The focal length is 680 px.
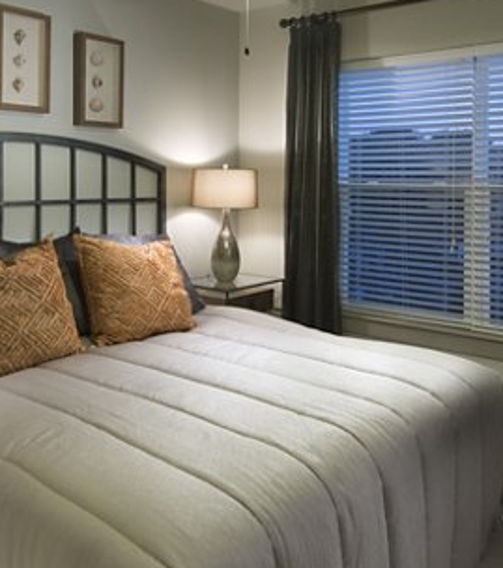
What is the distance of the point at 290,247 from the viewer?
4.48 m

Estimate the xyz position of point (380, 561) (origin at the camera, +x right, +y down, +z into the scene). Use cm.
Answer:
(35, 76, 192)

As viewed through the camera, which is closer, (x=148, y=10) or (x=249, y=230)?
(x=148, y=10)

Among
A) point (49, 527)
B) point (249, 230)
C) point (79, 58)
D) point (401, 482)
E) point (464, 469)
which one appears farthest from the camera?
point (249, 230)

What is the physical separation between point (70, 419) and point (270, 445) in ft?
1.98

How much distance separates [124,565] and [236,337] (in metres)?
1.78

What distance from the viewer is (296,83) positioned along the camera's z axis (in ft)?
14.3

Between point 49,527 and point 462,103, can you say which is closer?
point 49,527

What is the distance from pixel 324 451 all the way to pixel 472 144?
2.58m

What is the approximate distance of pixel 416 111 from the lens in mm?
4082

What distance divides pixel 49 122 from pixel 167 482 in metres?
2.54

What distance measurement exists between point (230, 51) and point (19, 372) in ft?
9.92

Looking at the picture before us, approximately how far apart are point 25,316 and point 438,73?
272 cm

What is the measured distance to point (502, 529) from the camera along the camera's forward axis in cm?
294

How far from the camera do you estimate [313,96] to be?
430cm

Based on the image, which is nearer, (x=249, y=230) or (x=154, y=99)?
(x=154, y=99)

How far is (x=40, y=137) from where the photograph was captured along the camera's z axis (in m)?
3.53

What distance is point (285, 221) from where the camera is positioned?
4.58 m

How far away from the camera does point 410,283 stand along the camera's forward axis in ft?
13.8

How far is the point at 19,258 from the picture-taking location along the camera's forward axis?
111 inches

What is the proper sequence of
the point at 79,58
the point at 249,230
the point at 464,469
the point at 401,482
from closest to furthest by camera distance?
the point at 401,482 → the point at 464,469 → the point at 79,58 → the point at 249,230

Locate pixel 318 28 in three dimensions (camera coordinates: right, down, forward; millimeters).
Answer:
(417, -1602, 4253)

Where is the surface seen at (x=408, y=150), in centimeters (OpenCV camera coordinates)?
(94, -81, 414)
